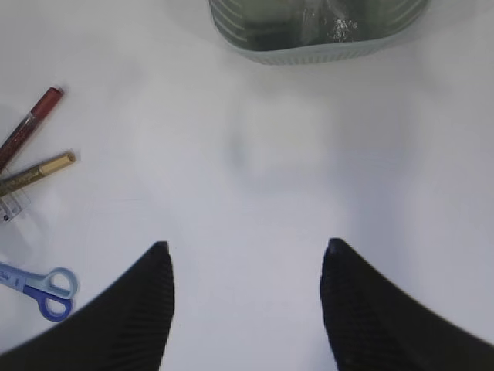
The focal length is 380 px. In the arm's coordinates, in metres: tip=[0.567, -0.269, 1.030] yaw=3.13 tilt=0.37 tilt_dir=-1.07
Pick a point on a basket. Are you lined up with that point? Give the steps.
Basket: at (308, 35)
Spot straight below the gripper: (287, 173)
Gap right in the picture ≈ 0.018 m
Gap up in the picture ≈ 0.123 m
Picture right, in the arm's axes = (cos(yaw), sin(yaw)) = (cos(3.13), sin(3.13)) = (-1.000, 0.012)
Picture up, in the arm's axes = (-sin(yaw), cos(yaw)) = (-0.012, -1.000)
Move = gap right × picture right + gap up × picture up = 0.018 × (-1.000, 0.012) + 0.123 × (-0.012, -1.000) = (-0.019, -0.123) m
New position = tip + move = (0.567, -0.269) + (-0.019, -0.123) = (0.548, -0.392) m
Distance to move = √((-0.019)² + (-0.123)²) = 0.124 m
Lined up (within 0.02 m)? 0.124 ≥ 0.02, so no
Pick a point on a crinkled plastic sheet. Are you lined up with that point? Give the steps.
Crinkled plastic sheet: at (335, 27)
Spot straight below the gripper: (287, 173)
Gap right in the picture ≈ 0.041 m
Gap up in the picture ≈ 0.128 m
Picture right, in the arm's axes = (cos(yaw), sin(yaw)) = (cos(3.13), sin(3.13)) = (-1.000, 0.012)
Picture up, in the arm's axes = (-sin(yaw), cos(yaw)) = (-0.012, -1.000)
Move = gap right × picture right + gap up × picture up = 0.041 × (-1.000, 0.012) + 0.128 × (-0.012, -1.000) = (-0.043, -0.128) m
New position = tip + move = (0.567, -0.269) + (-0.043, -0.128) = (0.524, -0.397) m
Distance to move = √((-0.043)² + (-0.128)²) = 0.135 m
Lined up (within 0.02 m)? 0.135 ≥ 0.02, so no
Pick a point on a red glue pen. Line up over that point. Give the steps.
Red glue pen: at (30, 124)
Spot straight below the gripper: (287, 173)
Gap right in the picture ≈ -0.254 m
Gap up in the picture ≈ 0.045 m
Picture right, in the arm's axes = (cos(yaw), sin(yaw)) = (cos(3.13), sin(3.13)) = (-1.000, 0.012)
Picture up, in the arm's axes = (-sin(yaw), cos(yaw)) = (-0.012, -1.000)
Move = gap right × picture right + gap up × picture up = -0.254 × (-1.000, 0.012) + 0.045 × (-0.012, -1.000) = (0.253, -0.048) m
New position = tip + move = (0.567, -0.269) + (0.253, -0.048) = (0.820, -0.317) m
Distance to move = √(0.253² + (-0.048)²) = 0.258 m
Lined up to begin with (within 0.02 m)? 0.258 ≥ 0.02, so no
